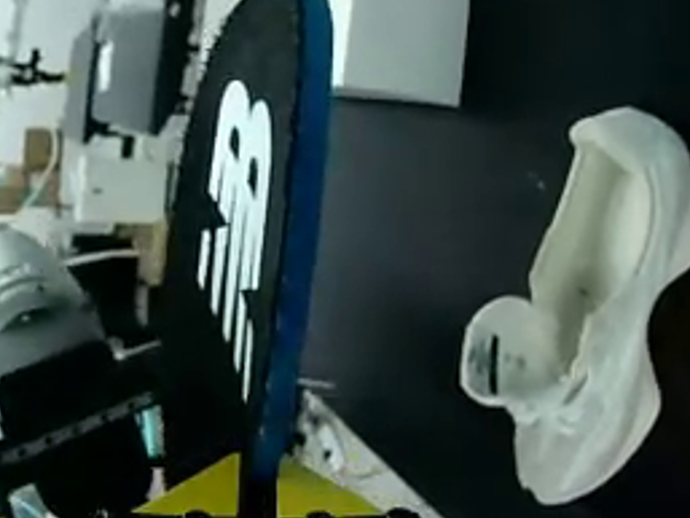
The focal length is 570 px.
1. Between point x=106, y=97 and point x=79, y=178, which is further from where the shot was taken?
Point x=79, y=178.
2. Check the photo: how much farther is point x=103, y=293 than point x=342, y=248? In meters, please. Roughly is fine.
About 3.4 m.
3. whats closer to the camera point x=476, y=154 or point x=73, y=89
Point x=476, y=154.
